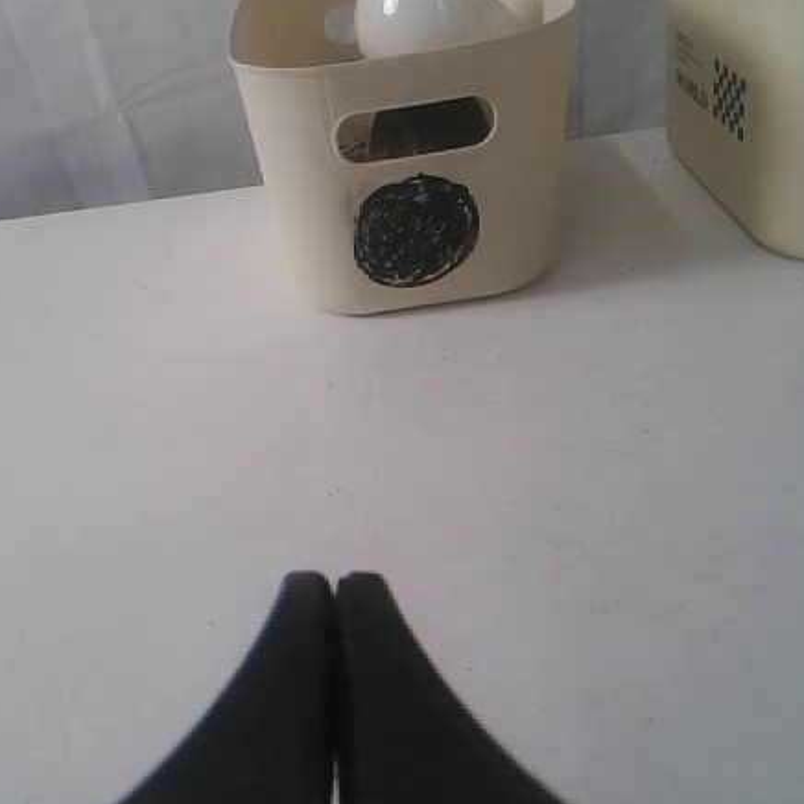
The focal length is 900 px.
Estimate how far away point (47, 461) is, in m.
0.445
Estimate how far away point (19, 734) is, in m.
0.311
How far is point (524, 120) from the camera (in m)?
0.443
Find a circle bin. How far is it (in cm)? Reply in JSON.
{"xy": [412, 168], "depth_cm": 45.0}
